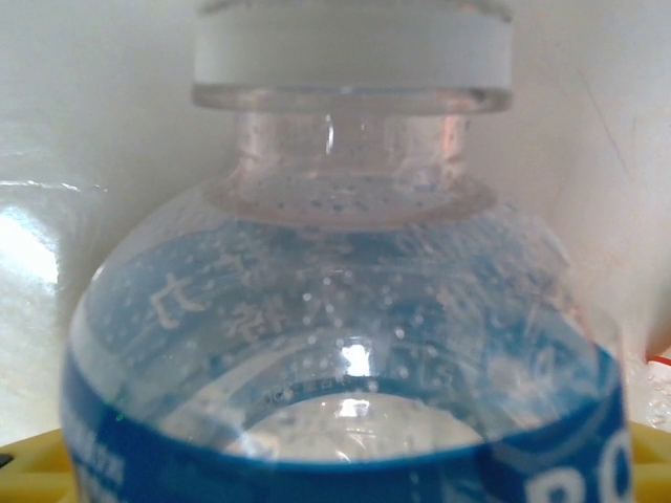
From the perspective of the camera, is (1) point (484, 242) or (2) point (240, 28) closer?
(2) point (240, 28)

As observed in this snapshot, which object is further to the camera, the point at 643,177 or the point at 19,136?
the point at 643,177

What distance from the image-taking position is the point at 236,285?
0.273 ft

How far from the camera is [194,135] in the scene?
0.070 m

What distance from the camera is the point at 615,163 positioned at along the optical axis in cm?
9.5

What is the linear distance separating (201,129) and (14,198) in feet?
0.106

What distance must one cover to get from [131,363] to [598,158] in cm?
10.9

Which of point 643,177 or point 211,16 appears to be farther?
point 643,177

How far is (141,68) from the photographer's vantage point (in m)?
0.065

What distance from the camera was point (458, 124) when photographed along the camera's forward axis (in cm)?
8.2

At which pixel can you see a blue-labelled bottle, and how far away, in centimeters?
(346,356), 8.8 centimeters

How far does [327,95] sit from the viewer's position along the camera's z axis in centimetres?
7.5

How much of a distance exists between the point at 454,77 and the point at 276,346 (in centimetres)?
6.4

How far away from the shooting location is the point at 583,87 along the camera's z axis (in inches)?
3.37

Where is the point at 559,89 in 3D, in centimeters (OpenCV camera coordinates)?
(4.6, -3.3, 8.4)

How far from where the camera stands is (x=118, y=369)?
0.077 meters

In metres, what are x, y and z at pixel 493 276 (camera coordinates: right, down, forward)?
(0.038, 0.006, 0.099)

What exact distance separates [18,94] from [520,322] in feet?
0.374
